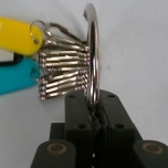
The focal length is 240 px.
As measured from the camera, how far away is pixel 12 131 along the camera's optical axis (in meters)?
0.186

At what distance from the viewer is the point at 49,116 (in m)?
0.182

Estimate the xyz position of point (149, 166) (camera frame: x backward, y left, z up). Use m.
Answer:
(-0.063, -0.017, -0.022)

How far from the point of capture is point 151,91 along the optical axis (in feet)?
0.573

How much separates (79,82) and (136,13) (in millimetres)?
62

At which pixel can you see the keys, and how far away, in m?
(61, 69), 0.171 m

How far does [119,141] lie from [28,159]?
128 millimetres

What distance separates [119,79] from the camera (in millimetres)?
176

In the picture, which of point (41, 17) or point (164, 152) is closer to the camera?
point (164, 152)

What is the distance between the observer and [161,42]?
0.171 meters

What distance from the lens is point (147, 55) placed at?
17.3 centimetres

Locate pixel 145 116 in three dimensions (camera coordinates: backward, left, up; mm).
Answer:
(-177, -44, -24)

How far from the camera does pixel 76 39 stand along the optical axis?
0.565 feet

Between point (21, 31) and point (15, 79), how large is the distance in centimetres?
3.5

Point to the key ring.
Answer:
(92, 46)

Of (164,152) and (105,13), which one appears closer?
(164,152)

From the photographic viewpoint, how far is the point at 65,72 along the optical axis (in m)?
0.171

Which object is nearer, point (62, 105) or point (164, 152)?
point (164, 152)

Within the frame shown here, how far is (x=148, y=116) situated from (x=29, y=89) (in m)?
0.091
